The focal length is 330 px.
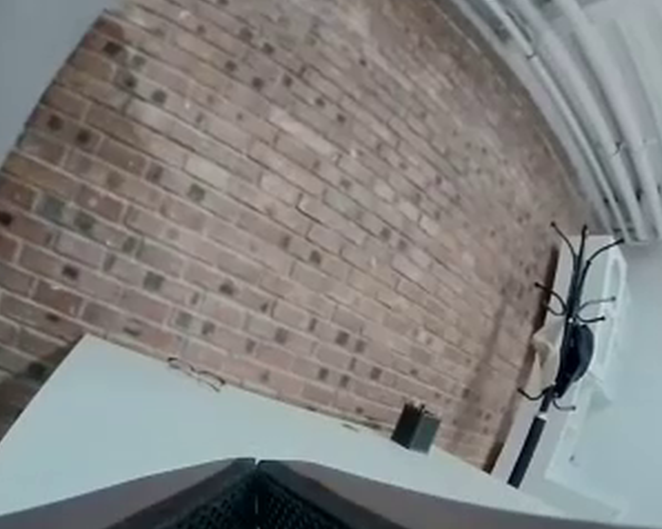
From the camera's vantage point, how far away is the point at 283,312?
34.65 inches

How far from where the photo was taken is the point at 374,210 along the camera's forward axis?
1.056 m

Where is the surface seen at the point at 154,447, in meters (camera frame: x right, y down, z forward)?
(-0.195, 0.211, 0.313)

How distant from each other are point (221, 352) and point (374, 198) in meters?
0.645

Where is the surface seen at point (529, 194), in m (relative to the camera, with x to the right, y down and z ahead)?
(1.010, -0.359, 1.649)

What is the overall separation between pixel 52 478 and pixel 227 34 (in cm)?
101.0

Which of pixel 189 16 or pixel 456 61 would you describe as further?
pixel 456 61

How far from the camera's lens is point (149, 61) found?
679 millimetres

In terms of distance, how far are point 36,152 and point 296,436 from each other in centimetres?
83.2

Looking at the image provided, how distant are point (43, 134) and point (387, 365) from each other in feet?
3.823

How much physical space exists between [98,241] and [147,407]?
1.377 ft

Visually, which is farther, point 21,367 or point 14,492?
point 21,367

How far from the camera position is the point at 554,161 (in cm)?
186.6

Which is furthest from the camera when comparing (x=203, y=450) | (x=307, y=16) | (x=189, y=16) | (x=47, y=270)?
(x=307, y=16)

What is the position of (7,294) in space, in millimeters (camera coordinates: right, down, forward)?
(-675, 50, 503)

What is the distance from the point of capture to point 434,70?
1.248 meters

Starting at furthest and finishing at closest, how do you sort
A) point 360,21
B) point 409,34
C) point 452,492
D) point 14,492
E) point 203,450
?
point 409,34, point 360,21, point 452,492, point 203,450, point 14,492

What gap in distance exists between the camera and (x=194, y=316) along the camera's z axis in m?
0.744

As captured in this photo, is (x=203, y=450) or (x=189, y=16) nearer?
(x=203, y=450)

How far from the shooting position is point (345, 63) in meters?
1.003

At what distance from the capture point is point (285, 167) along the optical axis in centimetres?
88.3

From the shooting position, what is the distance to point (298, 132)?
908 millimetres

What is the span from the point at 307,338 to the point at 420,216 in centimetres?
58.4
